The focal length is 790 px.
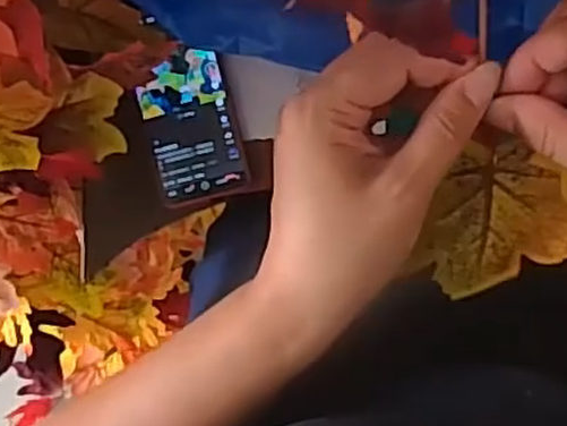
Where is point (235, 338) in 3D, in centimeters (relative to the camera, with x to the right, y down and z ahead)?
(-1.9, 5.0, 31.9)

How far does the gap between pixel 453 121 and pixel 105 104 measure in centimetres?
31.8

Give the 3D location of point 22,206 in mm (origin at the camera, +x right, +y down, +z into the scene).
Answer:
(-198, -5, 599)

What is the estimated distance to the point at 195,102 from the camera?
0.66 m

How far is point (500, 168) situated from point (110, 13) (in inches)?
12.66

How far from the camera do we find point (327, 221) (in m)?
0.30

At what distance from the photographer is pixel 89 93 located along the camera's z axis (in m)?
0.55

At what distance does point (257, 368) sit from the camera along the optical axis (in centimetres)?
32.0

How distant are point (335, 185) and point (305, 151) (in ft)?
0.06

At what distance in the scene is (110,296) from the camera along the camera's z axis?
0.93 metres

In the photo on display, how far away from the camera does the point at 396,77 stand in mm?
306

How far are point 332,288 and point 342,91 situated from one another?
7.7cm

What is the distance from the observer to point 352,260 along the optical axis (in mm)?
304

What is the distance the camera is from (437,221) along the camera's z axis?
1.152ft

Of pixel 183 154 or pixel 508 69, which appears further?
pixel 183 154

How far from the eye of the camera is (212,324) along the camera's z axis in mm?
328

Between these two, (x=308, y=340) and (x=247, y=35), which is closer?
(x=308, y=340)

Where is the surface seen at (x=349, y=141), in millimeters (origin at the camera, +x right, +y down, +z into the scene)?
(26, -28, 305)

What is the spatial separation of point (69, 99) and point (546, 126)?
1.173ft

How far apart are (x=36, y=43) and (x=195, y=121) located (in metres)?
0.16

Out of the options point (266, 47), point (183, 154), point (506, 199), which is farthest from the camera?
point (183, 154)

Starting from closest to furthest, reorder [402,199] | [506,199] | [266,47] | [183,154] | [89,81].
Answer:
[402,199], [506,199], [266,47], [89,81], [183,154]

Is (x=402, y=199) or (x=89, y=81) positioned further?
(x=89, y=81)
